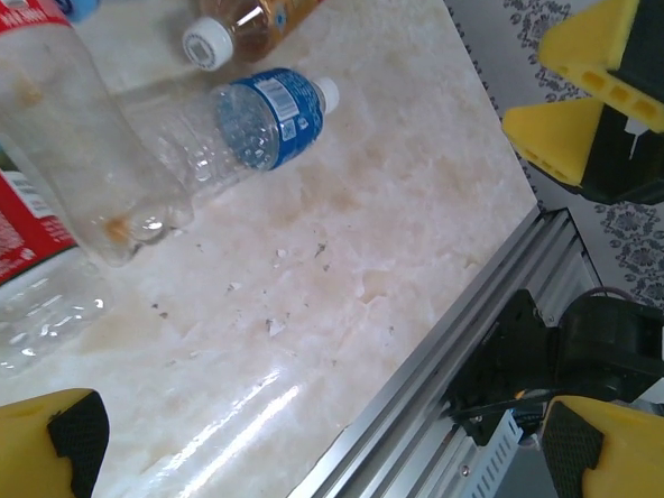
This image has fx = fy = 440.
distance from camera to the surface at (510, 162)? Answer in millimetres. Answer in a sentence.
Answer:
The surface at (510, 162) lies at roughly 607 millimetres from the camera.
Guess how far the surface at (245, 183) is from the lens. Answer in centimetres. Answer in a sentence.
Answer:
From the lens, the surface at (245, 183) is about 33.3 centimetres away.
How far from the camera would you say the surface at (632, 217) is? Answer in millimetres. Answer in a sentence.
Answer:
The surface at (632, 217) is at a depth of 635 millimetres.
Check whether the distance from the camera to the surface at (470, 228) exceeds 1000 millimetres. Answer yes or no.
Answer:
No.
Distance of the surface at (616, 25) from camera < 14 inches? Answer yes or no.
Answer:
Yes.
